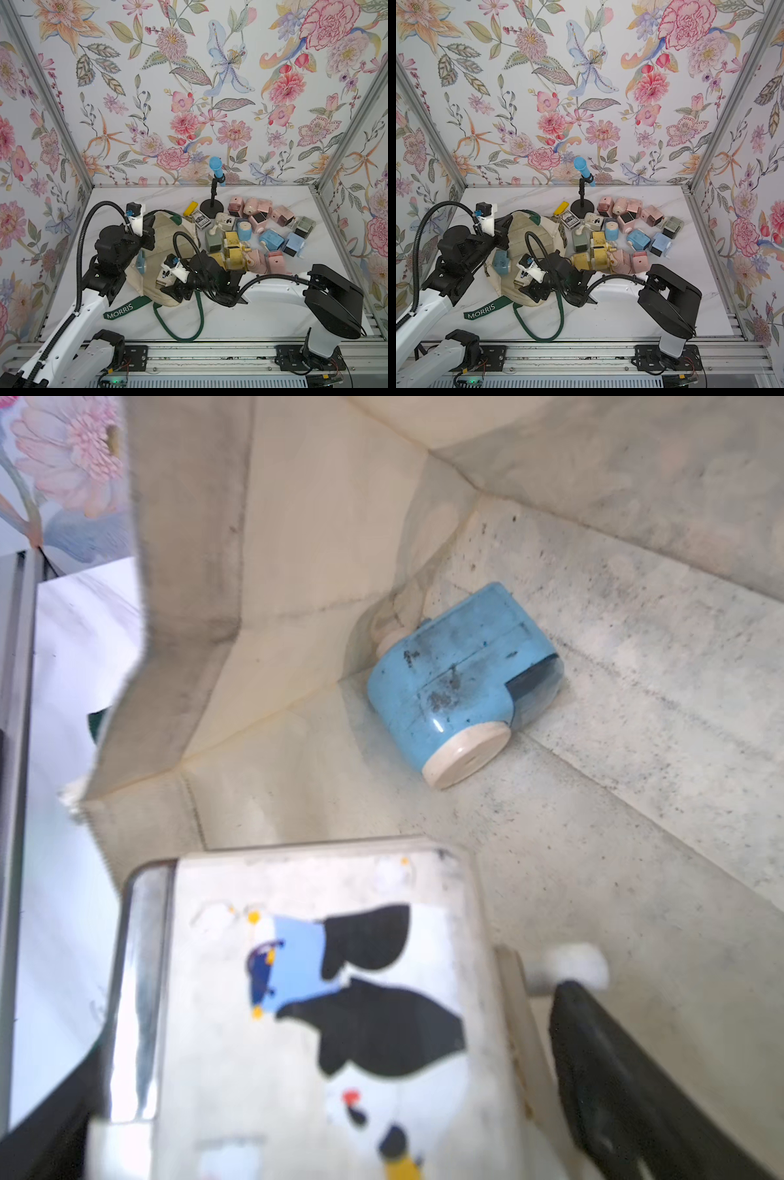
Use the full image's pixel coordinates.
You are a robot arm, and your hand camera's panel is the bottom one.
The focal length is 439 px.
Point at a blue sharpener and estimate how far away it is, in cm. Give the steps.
Position in the image: (461, 680)
Edges: (426, 622), (506, 744)
Span in the image = sqrt((506 - 426)**2 + (744 - 622)**2) = 146 px
Physical span ~ 7.0 cm
Distance = focal length * physical span / span in the image = 439 * 7.0 / 146 = 21.0 cm
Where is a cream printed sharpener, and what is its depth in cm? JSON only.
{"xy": [305, 953], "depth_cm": 6.9}
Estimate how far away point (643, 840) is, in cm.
22.3
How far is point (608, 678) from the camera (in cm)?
23.2
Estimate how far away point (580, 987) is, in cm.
9.1
